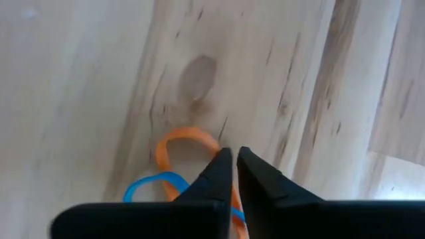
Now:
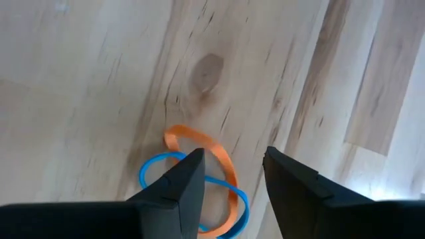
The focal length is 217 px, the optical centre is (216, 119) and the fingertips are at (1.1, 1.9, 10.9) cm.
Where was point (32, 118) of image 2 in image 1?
out of view
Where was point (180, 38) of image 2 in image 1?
[166, 39]
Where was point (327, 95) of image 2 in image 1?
[343, 96]
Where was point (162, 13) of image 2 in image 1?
[142, 14]
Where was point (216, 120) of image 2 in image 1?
[212, 130]
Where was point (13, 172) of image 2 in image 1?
out of view
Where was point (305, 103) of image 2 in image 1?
[317, 107]
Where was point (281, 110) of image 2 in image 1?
[289, 116]
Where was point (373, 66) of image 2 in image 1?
[398, 61]
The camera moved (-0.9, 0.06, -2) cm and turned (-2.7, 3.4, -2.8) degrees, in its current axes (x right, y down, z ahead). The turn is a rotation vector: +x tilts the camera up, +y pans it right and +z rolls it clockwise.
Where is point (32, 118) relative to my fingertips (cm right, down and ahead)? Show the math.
In image 1: out of view, so can't triangulate
Depth by eye ≈ 11.0 cm
Right of the camera ≈ -9.5 cm
Down from the camera ≈ -0.1 cm
From the fingertips = (right, down, depth) - fingertips = (-9.5, -0.1, 11.0) - (1.1, 1.9, 10.9) = (-10.6, -2.0, 0.1) cm
Is that point where the fingertips would close? no
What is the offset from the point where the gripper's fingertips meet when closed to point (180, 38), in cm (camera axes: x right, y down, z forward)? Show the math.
In image 1: (166, 39)
Lens distortion: small
Corrected for the turn = (166, 39) rotated by (2.7, -3.4, 2.8) degrees = (156, 23)
Disparity in x = 156 - 180 = -24 px
Pixels from centre = 156 - 216 = -60 px
Depth = (focal length × move right - pixels from centre × move ahead) / disparity = (217 × (-0.9) - (-60) × (-2)) / (-24) = (-195.3 - 120) / (-24) = -315.3 / (-24) = 13.1 cm
Right of the camera = (x - centre x) × depth / focal length = (180 - 216) × 13.1 / 217 = -2.2 cm
Down from the camera = (y - centre y) × depth / focal length = (38 - 119) × 13.1 / 217 = -4.9 cm
From the fingertips = (right, down, depth) - fingertips = (-2.2, -4.9, 13.1) - (1.1, 1.9, 10.9) = (-3.3, -6.8, 2.2) cm
Is that point where the fingertips would close? no
